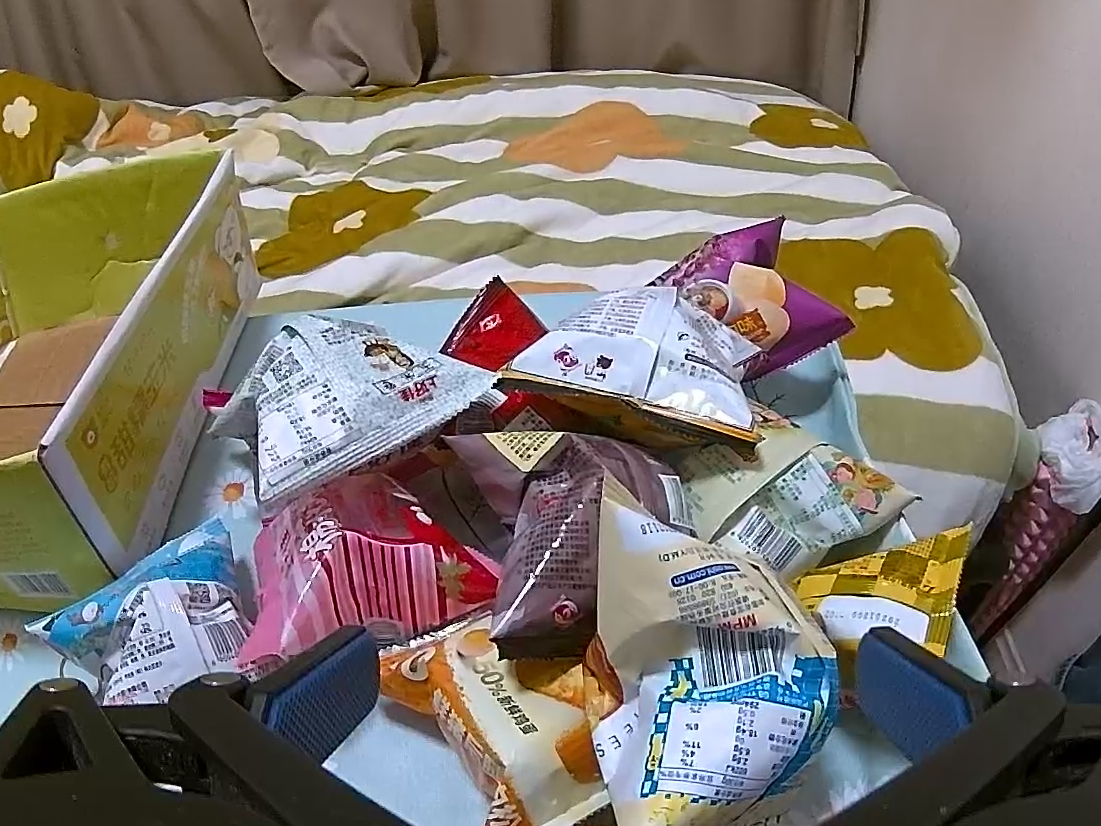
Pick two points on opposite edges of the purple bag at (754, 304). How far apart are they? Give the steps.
Real span ≈ 8.7 cm
Edges: (711, 240), (792, 362)
Span in pixels = √((792 − 711)² + (362 − 240)²) = 146 px
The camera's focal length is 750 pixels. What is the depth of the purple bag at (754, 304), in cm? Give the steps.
Depth = focal length × real span ÷ span in pixels = 750 × 8.7 ÷ 146 = 44.7 cm
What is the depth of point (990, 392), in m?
0.744
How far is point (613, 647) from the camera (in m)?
0.229
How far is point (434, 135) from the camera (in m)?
1.112
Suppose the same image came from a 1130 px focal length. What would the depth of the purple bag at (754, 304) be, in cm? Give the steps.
Depth = focal length × real span ÷ span in pixels = 1130 × 8.7 ÷ 146 = 67.3 cm
